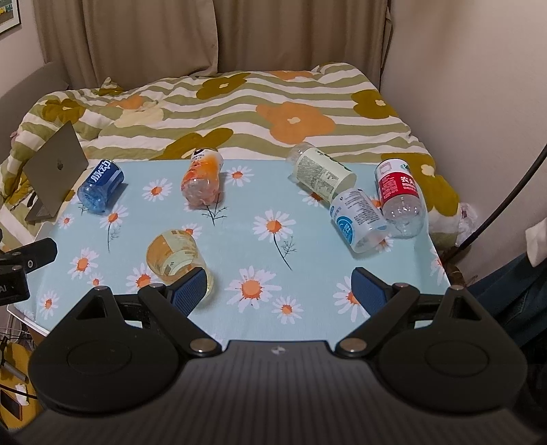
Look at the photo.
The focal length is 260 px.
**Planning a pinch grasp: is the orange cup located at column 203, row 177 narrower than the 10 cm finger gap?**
yes

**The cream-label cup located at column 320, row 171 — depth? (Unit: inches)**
14.9 in

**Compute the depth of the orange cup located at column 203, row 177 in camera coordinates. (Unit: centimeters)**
37.2 cm

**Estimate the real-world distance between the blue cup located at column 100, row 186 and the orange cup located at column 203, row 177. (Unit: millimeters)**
203 mm

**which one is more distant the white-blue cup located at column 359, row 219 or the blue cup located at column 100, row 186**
the blue cup

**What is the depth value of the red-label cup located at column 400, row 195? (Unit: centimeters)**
34.6 cm

